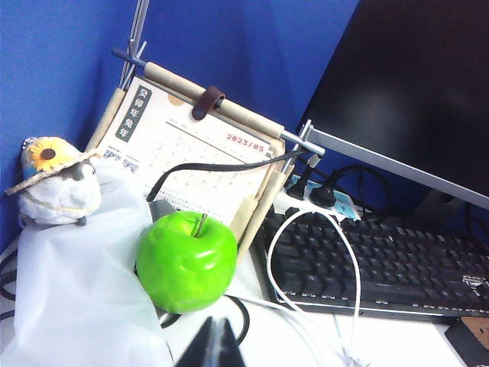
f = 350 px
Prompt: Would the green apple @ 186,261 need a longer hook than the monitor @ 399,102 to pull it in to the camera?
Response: no

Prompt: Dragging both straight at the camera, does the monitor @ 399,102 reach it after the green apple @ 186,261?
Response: yes

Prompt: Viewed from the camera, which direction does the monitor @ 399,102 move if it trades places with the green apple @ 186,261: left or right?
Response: left

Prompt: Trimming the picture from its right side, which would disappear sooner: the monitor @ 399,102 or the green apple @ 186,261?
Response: the monitor

